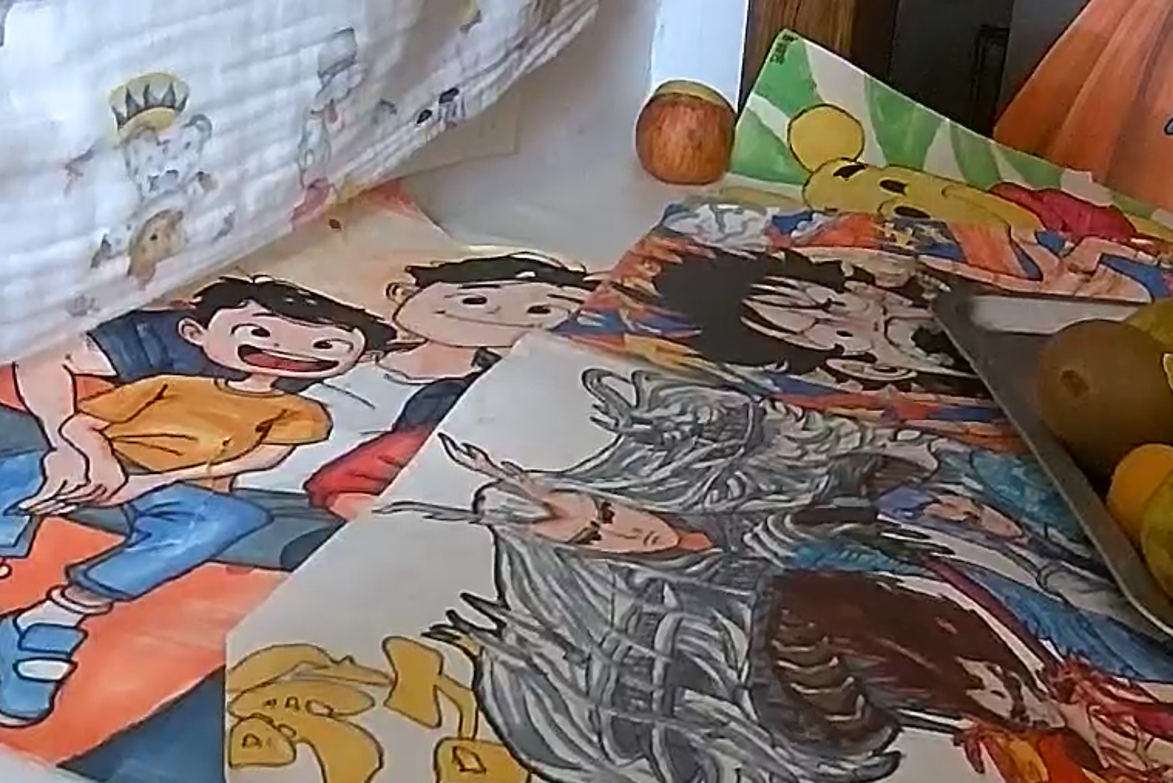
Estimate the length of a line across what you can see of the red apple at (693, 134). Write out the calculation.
True span ≈ 6.2 cm
Edges: (636, 125), (732, 141)
Span in the image = √((732 − 636)² + (141 − 125)²) = 97 px
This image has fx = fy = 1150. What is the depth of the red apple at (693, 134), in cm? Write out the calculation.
Distance = focal length × true span ÷ span in the image = 1150 × 6.2 ÷ 97 = 73.5 cm
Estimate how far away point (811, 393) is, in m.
0.40
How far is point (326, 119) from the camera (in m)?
0.41
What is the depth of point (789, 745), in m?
0.21
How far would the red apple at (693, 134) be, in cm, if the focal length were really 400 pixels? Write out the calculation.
Distance = focal length × true span ÷ span in the image = 400 × 6.2 ÷ 97 = 25.6 cm
